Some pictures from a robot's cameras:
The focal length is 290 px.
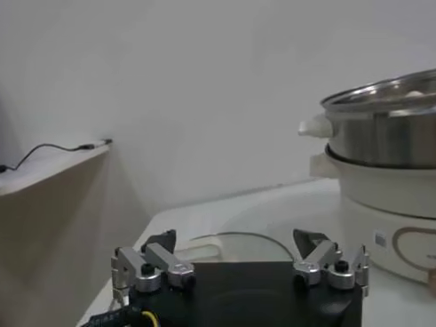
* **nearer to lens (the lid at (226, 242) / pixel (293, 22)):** The lid at (226, 242)
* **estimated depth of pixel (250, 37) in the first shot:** 682mm
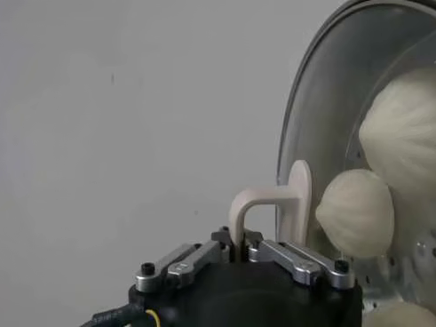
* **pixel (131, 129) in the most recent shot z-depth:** 495mm
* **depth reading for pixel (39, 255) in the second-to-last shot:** 892mm
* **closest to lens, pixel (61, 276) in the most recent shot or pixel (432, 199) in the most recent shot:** Pixel (432, 199) in the most recent shot
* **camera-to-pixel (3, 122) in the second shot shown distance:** 492mm
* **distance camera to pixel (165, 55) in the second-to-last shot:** 711mm
